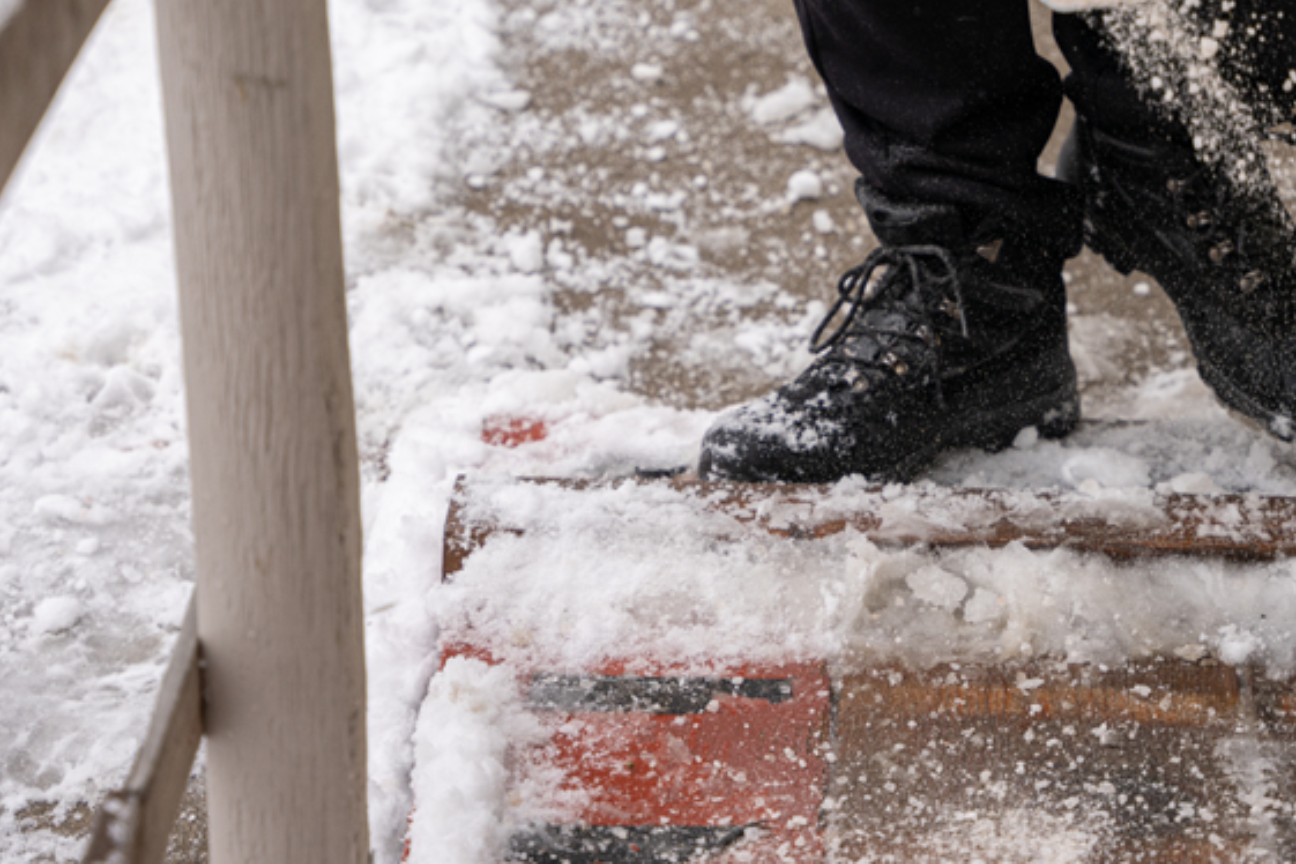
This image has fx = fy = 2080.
Can u tell how long the boot sole at (969, 433) is
Measure in meters.
0.27 m

How long is the black leather boot at (913, 354), measured along its longest visible side, in meters?
0.29 m

